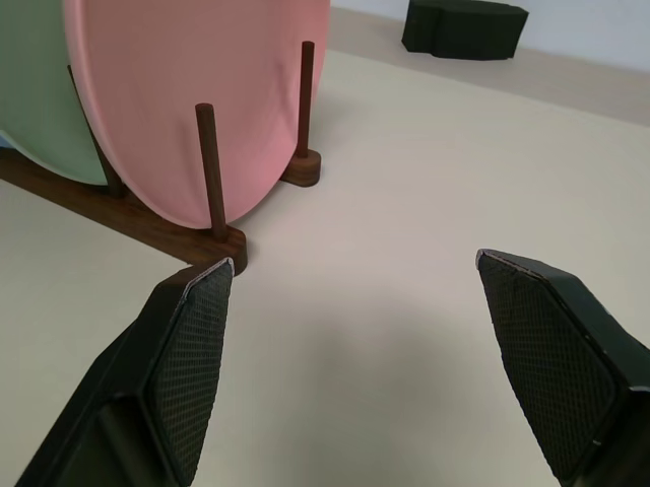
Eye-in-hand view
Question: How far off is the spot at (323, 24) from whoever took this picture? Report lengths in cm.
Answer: 27.6 centimeters.

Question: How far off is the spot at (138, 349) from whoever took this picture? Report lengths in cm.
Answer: 6.1 centimeters.

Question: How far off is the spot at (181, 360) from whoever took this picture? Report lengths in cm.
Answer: 6.7 centimeters.

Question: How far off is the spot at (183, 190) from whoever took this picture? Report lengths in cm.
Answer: 20.2 centimeters.

